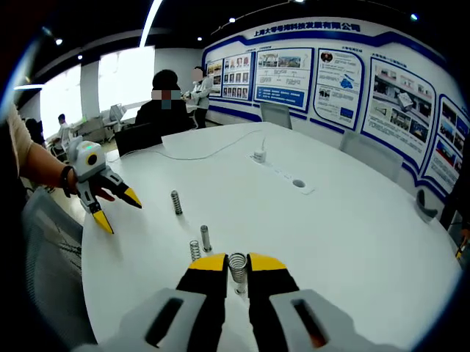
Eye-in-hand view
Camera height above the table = 23.6 centimetres
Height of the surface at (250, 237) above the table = 0.0 centimetres
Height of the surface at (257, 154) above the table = 3.2 centimetres
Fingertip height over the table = 11.6 centimetres
